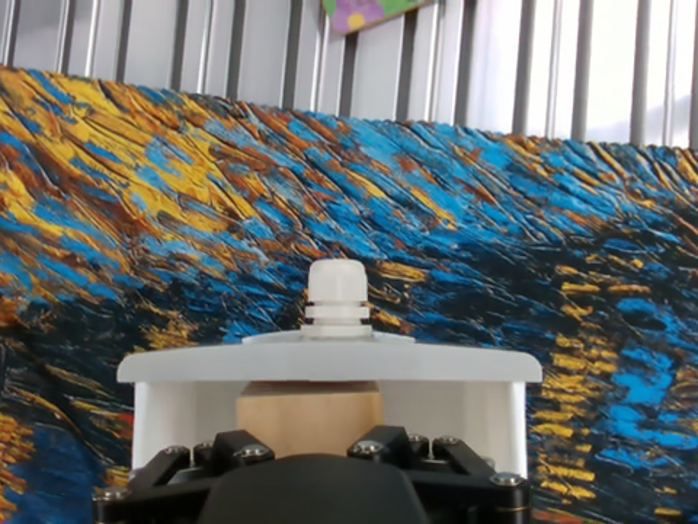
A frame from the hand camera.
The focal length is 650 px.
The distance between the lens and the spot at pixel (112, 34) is 0.465 m.
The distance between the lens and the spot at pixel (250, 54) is 0.467 m.
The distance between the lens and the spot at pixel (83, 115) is 0.458 m.
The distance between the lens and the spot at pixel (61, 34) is 0.464 m.
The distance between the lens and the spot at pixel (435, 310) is 0.458 m.
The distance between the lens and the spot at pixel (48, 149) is 0.454 m.
